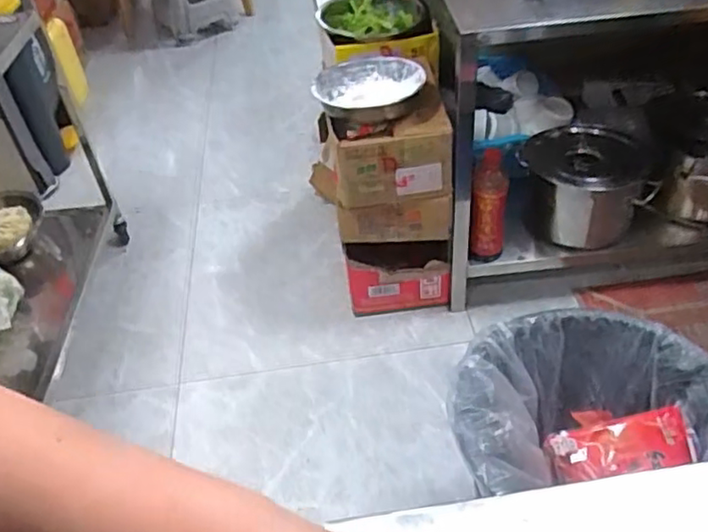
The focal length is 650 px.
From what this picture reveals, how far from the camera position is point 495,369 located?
1.115m

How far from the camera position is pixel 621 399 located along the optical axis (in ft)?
3.786

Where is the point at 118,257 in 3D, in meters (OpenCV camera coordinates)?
(-0.764, -0.029, 2.094)

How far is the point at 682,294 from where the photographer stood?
5.886 feet

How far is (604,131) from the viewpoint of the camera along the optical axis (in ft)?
5.781

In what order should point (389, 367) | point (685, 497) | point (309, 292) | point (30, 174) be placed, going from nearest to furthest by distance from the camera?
point (685, 497) → point (389, 367) → point (309, 292) → point (30, 174)

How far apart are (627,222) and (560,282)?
0.290m

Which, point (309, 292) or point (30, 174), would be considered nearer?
point (309, 292)

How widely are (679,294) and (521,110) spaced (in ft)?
2.284

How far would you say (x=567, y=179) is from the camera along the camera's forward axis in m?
1.611

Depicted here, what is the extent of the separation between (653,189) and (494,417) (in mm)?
957

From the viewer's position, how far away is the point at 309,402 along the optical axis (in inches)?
65.77

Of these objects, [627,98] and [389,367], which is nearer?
[389,367]

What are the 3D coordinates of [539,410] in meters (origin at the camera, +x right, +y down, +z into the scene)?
(0.342, 0.267, 1.196)

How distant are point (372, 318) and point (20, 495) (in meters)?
1.542

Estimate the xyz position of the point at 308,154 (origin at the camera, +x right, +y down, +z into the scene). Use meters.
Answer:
(-0.169, -0.416, 2.412)

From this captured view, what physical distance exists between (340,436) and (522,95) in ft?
4.089

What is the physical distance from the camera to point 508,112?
6.459ft

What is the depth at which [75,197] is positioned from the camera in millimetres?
2369

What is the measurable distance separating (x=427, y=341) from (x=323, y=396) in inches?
12.37

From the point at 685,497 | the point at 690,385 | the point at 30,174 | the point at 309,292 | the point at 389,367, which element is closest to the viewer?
the point at 685,497

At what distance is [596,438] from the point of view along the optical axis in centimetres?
112.4

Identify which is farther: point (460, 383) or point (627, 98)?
point (627, 98)
